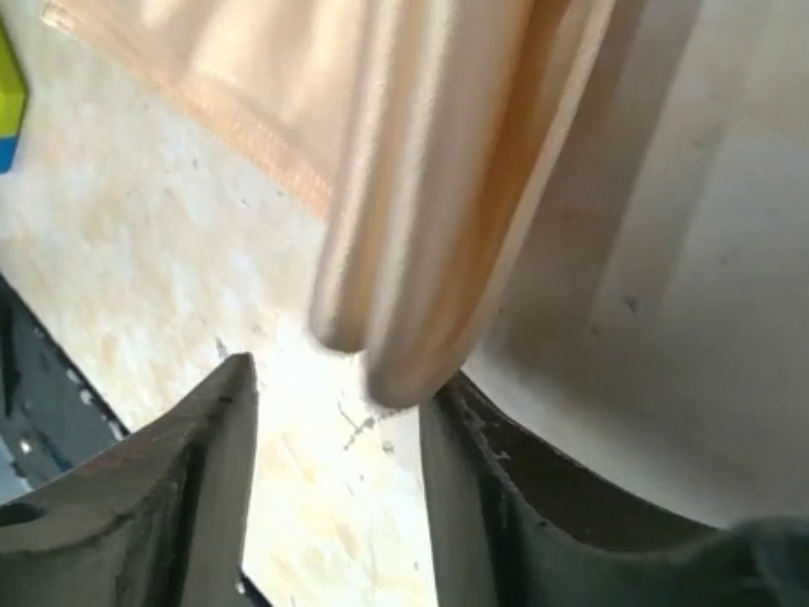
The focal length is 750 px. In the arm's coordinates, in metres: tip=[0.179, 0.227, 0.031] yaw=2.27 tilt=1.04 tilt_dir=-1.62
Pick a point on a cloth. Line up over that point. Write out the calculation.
Cloth: pixel (328, 7)
Going straight down, the gripper lands at: (415, 344)
Offset right in the image ≈ -0.025 m
Offset up in the image ≈ 0.070 m
Image right, in the arm's axes = (cos(yaw), sin(yaw)) = (cos(2.27), sin(2.27)) = (-0.644, 0.765)
Image up, in the arm's axes = (-sin(yaw), cos(yaw)) = (-0.765, -0.644)
Move = offset right × image right + offset up × image up = -0.025 × (-0.644, 0.765) + 0.070 × (-0.765, -0.644) = (-0.037, -0.064) m
New position = tip + move = (0.179, 0.227) + (-0.037, -0.064) = (0.142, 0.163) m
Distance to move = √((-0.037)² + (-0.064)²) = 0.074 m
Lined up before the move (within 0.02 m)? 0.074 ≥ 0.02, so no
